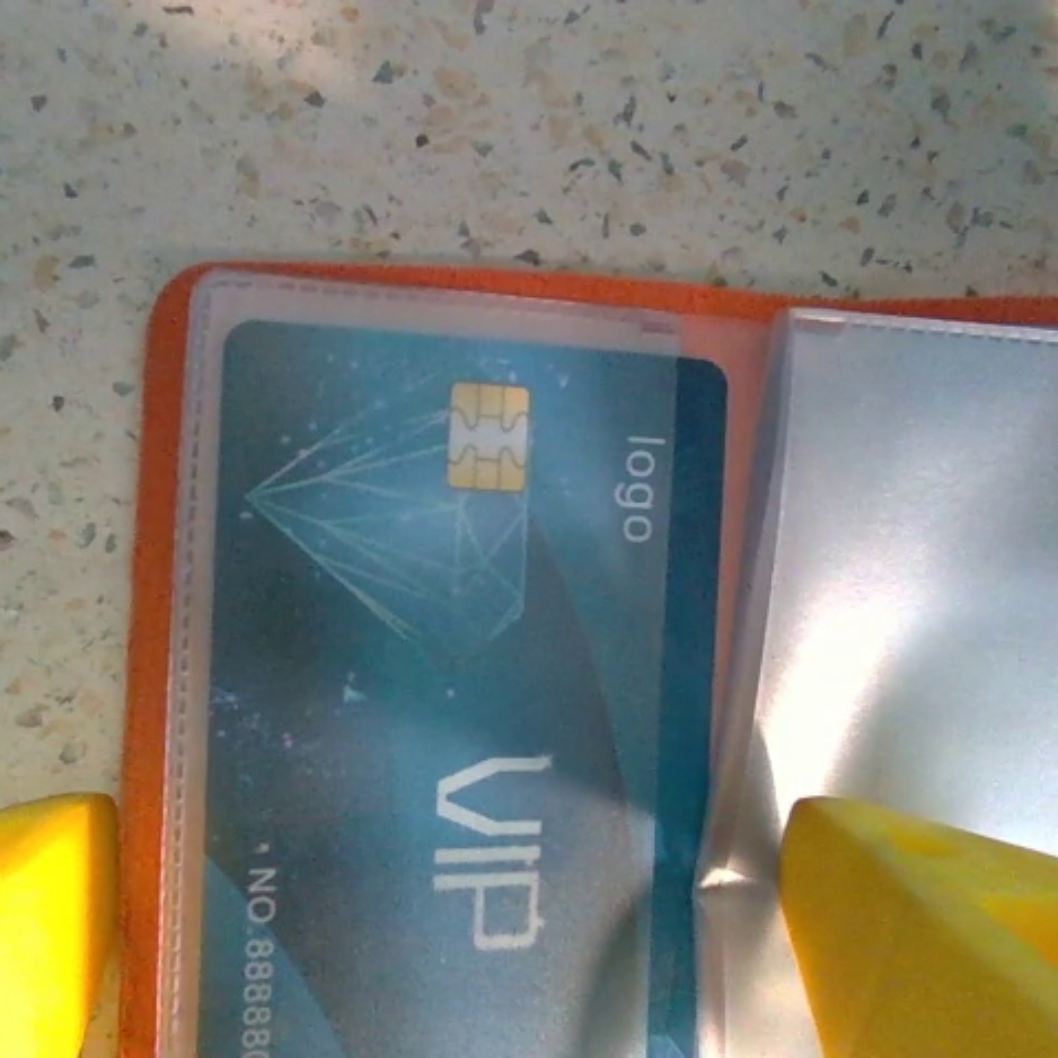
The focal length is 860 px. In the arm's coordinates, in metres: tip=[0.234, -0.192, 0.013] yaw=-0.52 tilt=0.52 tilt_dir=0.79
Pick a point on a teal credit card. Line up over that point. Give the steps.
Teal credit card: pixel (468, 527)
Where the gripper would land: (447, 843)
Offset right in the picture: about 0.001 m
Offset up in the picture: about 0.034 m
Picture right, in the arm's axes = (cos(yaw), sin(yaw)) = (cos(-0.52), sin(-0.52)) = (0.868, -0.497)
Picture up, in the arm's axes = (-sin(yaw), cos(yaw)) = (0.497, 0.868)
Move = offset right * picture right + offset up * picture up = 0.001 * (0.868, -0.497) + 0.034 * (0.497, 0.868) = (0.018, 0.029) m
Goal = tip + move = (0.234, -0.192) + (0.018, 0.029) = (0.252, -0.163) m
Distance to move = sqrt(0.018^2 + 0.029^2) = 0.034 m
Already lined up (within 0.02 m)? 0.034 >= 0.02, so no
